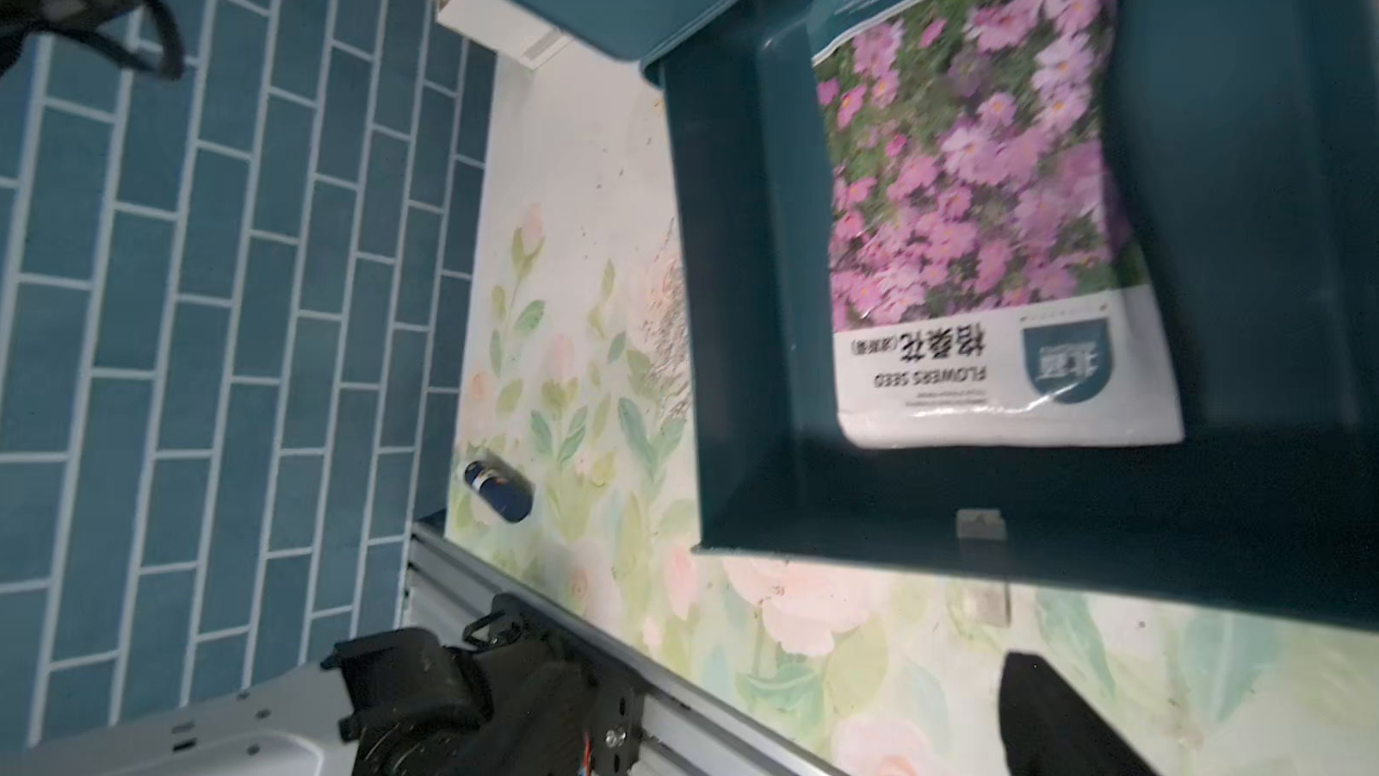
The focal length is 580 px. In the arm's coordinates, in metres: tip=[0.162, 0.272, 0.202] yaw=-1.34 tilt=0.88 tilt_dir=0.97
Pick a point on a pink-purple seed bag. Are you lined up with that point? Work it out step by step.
Pink-purple seed bag: at (980, 174)
Where the gripper would land if it went straight down: (1069, 533)
Error right in the picture ~ 0.002 m
Error up in the picture ~ 0.116 m
Picture right, in the arm's axes = (cos(yaw), sin(yaw)) = (cos(-1.34), sin(-1.34)) = (0.229, -0.973)
Picture up, in the arm's axes = (-sin(yaw), cos(yaw)) = (0.973, 0.229)
Move = error right * picture right + error up * picture up = 0.002 * (0.229, -0.973) + 0.116 * (0.973, 0.229) = (0.113, 0.025) m
New position = tip + move = (0.162, 0.272) + (0.113, 0.025) = (0.275, 0.297) m
Distance to move = sqrt(0.113**2 + 0.025**2) = 0.116 m
Lined up (within 0.02 m)? 0.116 >= 0.02, so no
